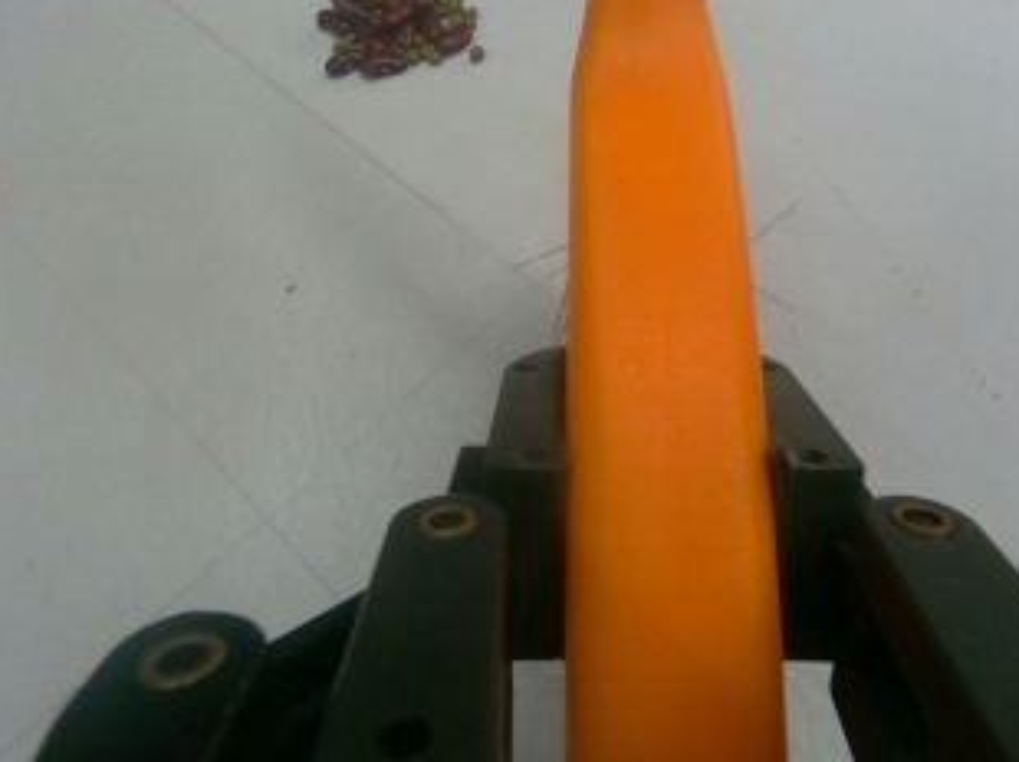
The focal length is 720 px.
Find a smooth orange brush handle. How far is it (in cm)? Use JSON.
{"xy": [672, 655], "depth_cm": 7.0}
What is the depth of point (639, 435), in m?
0.079
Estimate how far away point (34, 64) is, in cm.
24.7
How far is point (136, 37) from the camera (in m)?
0.253
